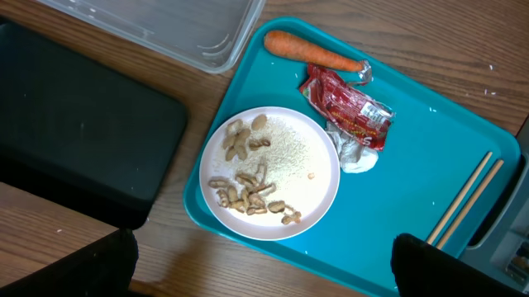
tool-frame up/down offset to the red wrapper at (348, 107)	3.2cm down
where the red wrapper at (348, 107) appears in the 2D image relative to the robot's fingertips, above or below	Above
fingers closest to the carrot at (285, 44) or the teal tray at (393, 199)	The carrot
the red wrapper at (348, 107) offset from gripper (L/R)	10.7cm right
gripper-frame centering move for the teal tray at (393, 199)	19.0cm right and 16.7cm down
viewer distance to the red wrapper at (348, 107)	34.6cm
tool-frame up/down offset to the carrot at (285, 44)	4.3cm up
